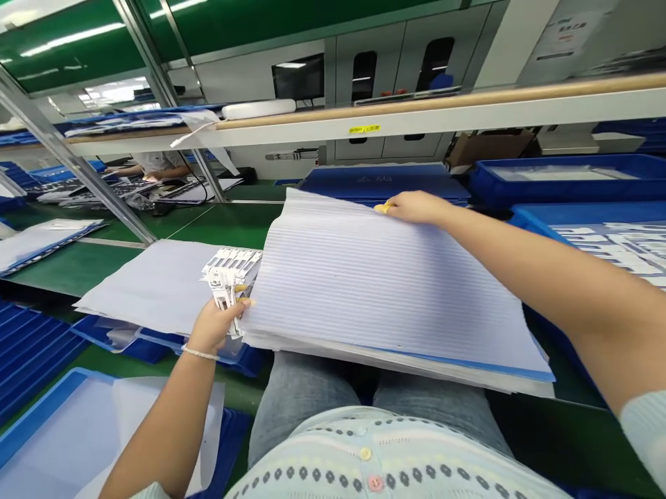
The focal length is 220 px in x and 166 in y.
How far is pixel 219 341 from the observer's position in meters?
0.30

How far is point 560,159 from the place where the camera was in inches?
46.71

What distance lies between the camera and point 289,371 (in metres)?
0.52

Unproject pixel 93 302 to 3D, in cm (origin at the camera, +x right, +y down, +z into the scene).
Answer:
(-71.2, 21.1, 52.4)

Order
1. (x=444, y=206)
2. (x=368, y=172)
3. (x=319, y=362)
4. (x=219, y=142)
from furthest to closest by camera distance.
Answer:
(x=368, y=172) → (x=319, y=362) → (x=219, y=142) → (x=444, y=206)

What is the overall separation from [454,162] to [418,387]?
1.43 m

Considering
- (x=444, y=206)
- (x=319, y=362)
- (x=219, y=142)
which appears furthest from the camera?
(x=319, y=362)

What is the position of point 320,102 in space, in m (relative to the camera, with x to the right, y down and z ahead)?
(-0.093, -1.226, 1.371)

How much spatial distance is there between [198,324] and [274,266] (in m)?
0.17

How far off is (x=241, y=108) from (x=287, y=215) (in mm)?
308

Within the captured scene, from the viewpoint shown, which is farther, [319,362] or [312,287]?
[319,362]

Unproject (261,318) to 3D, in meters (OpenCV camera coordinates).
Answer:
(-0.121, 0.152, 0.343)

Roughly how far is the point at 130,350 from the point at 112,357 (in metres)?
0.41

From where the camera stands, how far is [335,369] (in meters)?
0.57

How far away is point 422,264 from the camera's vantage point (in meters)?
0.38

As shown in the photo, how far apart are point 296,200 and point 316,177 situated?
474 mm

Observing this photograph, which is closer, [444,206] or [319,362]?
[444,206]

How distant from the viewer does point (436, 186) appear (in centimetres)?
74.0

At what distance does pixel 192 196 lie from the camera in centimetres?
123.4

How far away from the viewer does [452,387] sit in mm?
499

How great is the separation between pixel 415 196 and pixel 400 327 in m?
0.28

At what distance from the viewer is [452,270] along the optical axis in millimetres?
388
